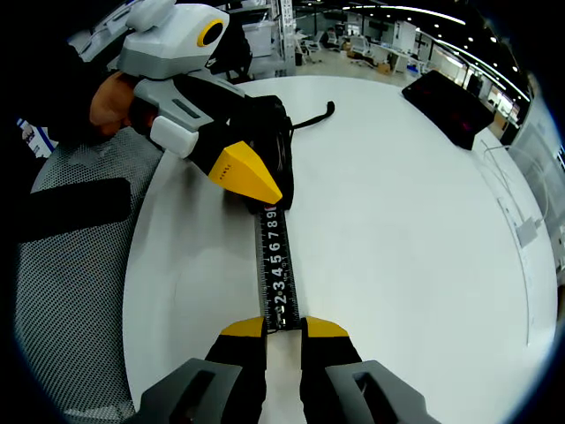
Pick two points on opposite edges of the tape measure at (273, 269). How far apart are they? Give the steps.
Physical span ≈ 2.2 cm
Opposite edges: (258, 271), (291, 267)
Span in pixels = √((291 − 258)² + (271 − 267)²) = 33 px
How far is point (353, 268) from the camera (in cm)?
14.2
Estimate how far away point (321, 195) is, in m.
0.179
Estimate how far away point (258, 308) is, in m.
0.132
